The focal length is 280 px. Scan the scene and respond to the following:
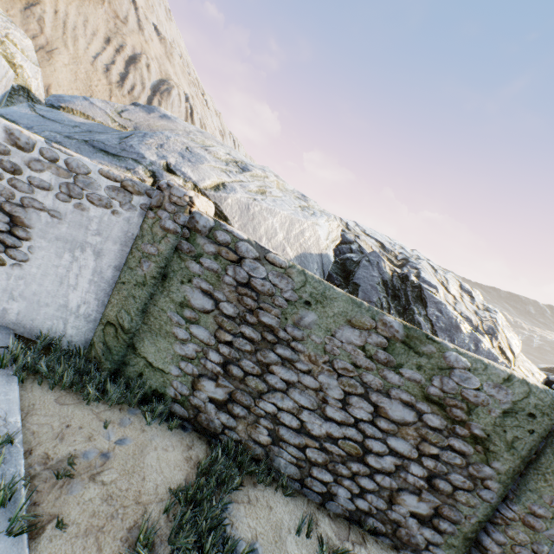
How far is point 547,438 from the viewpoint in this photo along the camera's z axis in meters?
3.58

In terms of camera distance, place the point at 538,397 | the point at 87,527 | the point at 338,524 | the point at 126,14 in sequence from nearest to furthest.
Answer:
the point at 87,527 < the point at 538,397 < the point at 338,524 < the point at 126,14

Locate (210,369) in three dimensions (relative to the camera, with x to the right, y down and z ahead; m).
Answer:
(-1.00, 1.39, 4.17)

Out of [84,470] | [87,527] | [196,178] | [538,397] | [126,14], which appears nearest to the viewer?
[87,527]

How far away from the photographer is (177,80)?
115 ft

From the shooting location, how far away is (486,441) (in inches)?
145

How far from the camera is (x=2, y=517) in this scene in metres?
2.34

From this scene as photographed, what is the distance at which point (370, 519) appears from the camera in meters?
4.00

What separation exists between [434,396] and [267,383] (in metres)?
2.31

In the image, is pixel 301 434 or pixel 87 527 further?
pixel 301 434

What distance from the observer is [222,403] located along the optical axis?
164 inches

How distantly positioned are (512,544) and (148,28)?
51.8 meters

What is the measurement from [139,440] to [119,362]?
123 cm

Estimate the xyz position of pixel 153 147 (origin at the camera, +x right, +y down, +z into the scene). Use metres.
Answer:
(-2.80, -2.94, 6.30)

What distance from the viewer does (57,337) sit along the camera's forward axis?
4.46 m

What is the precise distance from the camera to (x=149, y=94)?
2844 cm

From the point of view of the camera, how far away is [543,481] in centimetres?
350

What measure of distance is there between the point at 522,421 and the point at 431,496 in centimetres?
159

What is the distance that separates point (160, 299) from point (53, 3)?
36.4m

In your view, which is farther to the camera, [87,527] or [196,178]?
[196,178]

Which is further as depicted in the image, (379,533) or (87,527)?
(379,533)

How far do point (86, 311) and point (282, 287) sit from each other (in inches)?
125

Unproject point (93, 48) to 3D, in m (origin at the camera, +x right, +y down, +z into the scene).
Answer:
(-17.02, -21.28, 25.75)
